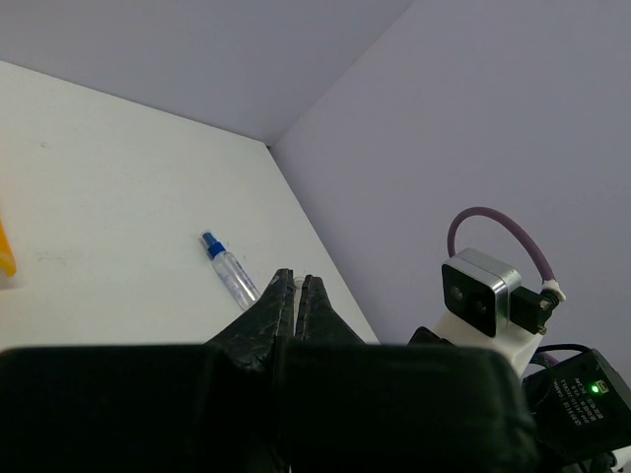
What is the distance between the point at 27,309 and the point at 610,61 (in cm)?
86.7

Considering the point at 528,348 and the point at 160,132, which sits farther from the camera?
the point at 160,132

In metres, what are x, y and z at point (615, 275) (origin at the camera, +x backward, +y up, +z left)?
(-0.620, -0.057, -0.486)

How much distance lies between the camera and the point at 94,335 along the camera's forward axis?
38.7 centimetres

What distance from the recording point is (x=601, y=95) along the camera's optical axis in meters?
0.627

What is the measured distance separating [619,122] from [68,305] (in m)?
0.812

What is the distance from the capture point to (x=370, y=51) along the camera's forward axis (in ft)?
2.793

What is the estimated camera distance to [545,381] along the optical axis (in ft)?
0.806

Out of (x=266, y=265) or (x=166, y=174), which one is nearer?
(x=166, y=174)

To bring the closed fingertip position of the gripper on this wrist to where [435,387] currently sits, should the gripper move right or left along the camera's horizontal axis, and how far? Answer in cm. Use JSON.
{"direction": "right", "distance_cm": 1.6}

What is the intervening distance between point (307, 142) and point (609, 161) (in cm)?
60.3

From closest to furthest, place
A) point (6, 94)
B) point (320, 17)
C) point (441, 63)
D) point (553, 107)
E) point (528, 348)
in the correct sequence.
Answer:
point (528, 348) < point (6, 94) < point (553, 107) < point (320, 17) < point (441, 63)

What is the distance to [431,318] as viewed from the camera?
0.785m

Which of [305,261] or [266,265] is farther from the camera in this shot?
[305,261]

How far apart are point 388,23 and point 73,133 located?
2.125ft

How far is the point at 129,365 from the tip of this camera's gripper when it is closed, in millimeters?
117

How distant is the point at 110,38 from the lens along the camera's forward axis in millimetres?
554

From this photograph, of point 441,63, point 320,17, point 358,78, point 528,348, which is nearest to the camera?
point 528,348

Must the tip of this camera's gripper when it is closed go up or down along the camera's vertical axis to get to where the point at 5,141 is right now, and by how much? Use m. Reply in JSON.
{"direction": "up", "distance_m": 0.131}

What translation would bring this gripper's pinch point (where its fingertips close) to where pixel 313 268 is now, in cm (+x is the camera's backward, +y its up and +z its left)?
(-63.1, -4.1, -0.1)

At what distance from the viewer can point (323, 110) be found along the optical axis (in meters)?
0.916

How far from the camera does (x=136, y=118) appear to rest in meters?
0.645

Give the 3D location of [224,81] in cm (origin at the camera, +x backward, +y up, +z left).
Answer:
(-72.9, 30.0, 17.3)

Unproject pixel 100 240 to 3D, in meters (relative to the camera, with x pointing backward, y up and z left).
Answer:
(-0.457, -0.001, 0.256)

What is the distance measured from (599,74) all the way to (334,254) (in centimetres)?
58.9

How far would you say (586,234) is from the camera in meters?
0.642

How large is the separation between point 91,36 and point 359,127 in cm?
53.0
